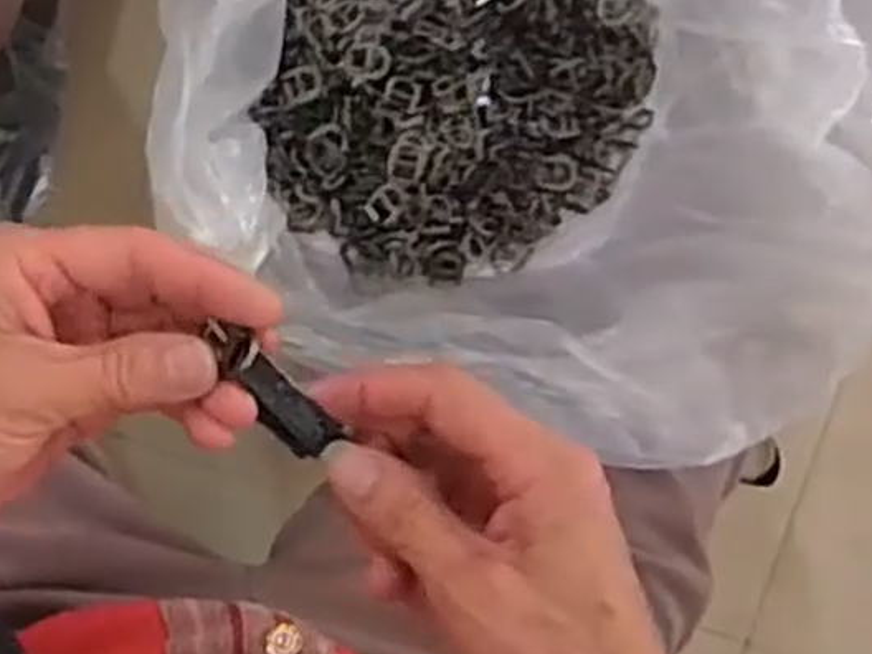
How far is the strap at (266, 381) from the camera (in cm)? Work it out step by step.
Opposite edges: (204, 326), (327, 451)
Actual span ≈ 5.0 cm
Apparent span = √((327 - 204)² + (451 - 326)²) = 175 px
Focal length ≈ 1200 px
Depth = focal length · actual span / apparent span = 1200 · 5.0 / 175 = 34.3 cm
